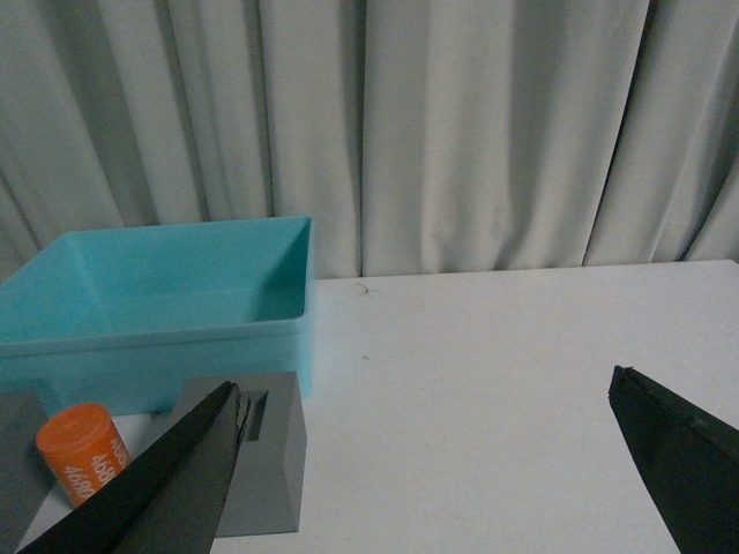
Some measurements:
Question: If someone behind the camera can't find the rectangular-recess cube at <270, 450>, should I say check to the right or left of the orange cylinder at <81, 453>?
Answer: right

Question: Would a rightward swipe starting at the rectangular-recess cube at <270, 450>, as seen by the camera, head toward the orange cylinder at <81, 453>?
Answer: no

